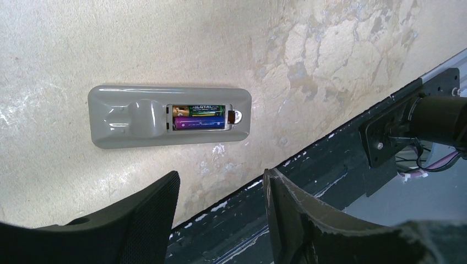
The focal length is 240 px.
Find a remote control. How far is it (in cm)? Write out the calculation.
Pixel: (126, 118)
Endpoints: (89, 116), (250, 116)
Size in pixels = 250 - 89 = 161 px
Real size ≈ 12.9 cm
Distance from the camera = focal length × real size / size in pixels = 240 × 12.9 / 161 = 19.2 cm
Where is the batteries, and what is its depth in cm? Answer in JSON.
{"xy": [200, 118], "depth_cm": 20.0}
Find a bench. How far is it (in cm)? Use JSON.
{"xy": [83, 49], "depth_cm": 17.4}
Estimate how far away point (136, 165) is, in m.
0.209
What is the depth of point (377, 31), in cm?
28.5
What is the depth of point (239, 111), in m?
0.212
